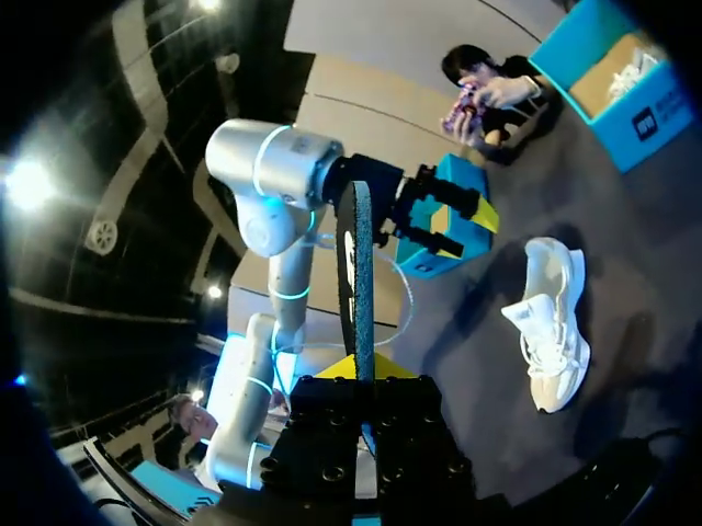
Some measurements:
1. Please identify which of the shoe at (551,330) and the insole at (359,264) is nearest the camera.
insole
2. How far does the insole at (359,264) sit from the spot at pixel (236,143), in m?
0.267
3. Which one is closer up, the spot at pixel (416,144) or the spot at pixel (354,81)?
spot at pixel (354,81)
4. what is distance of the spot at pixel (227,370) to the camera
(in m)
1.489
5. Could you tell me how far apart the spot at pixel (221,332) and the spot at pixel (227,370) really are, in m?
4.276
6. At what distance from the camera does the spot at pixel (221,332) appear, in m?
4.837
